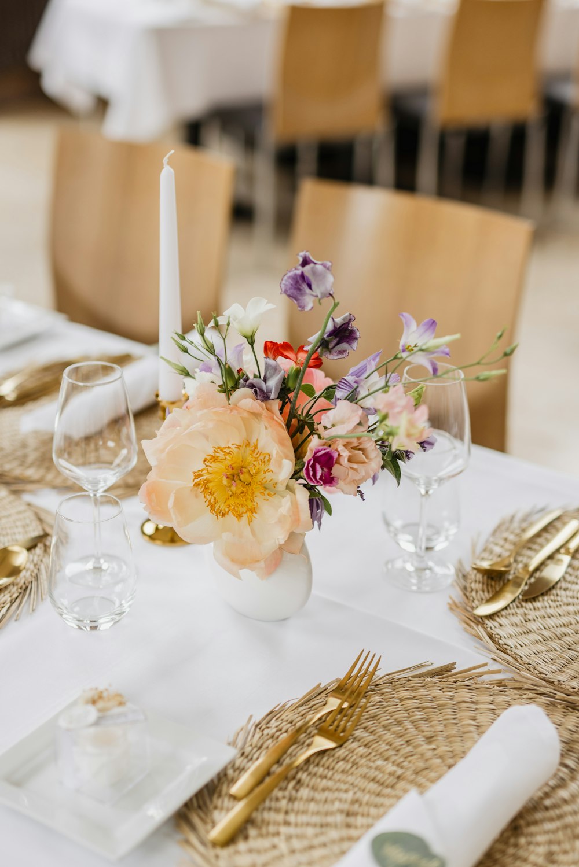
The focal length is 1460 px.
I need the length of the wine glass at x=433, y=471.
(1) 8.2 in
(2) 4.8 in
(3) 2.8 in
(1)
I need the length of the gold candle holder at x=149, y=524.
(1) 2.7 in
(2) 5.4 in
(2)
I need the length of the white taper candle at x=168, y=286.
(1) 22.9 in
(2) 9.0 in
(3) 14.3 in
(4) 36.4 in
(2)
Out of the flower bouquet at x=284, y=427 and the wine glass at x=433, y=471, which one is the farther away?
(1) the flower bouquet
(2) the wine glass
(2)
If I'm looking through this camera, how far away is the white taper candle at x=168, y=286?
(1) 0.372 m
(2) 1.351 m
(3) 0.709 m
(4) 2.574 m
(2)
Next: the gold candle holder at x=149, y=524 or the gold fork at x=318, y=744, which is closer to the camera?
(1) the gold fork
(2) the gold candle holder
(1)
